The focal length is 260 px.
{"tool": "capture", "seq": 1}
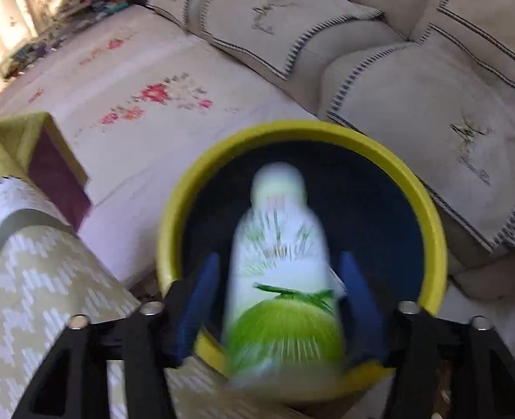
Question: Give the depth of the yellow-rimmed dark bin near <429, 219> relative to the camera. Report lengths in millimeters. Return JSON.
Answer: {"answer_mm": 194}

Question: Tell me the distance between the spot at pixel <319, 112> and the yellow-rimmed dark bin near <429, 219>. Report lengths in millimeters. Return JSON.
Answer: {"answer_mm": 675}

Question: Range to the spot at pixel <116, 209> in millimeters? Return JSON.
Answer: {"answer_mm": 720}

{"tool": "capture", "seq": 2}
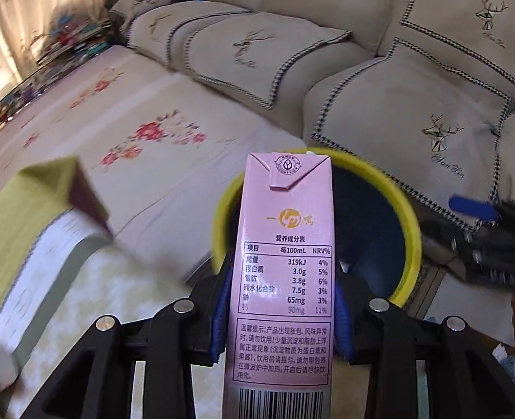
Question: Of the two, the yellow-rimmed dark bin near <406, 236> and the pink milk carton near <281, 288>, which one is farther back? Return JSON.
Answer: {"answer": "yellow-rimmed dark bin"}

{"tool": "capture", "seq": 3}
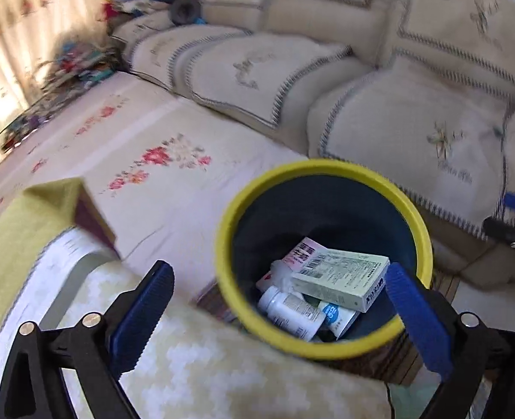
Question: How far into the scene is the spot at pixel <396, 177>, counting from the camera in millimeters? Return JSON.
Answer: {"answer_mm": 676}

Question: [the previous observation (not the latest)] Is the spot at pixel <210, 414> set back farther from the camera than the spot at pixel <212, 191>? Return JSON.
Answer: {"answer": false}

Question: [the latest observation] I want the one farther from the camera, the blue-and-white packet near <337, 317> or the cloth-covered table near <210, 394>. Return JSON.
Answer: {"answer": "blue-and-white packet"}

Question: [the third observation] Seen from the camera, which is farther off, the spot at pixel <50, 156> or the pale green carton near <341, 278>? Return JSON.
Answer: {"answer": "spot at pixel <50, 156>"}

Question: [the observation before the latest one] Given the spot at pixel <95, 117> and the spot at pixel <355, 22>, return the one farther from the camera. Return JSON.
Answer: {"answer": "spot at pixel <95, 117>"}

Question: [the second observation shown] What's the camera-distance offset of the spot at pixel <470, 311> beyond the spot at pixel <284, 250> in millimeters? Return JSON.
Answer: {"answer_mm": 647}

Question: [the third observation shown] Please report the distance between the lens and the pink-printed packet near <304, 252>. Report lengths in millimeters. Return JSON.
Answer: {"answer_mm": 410}

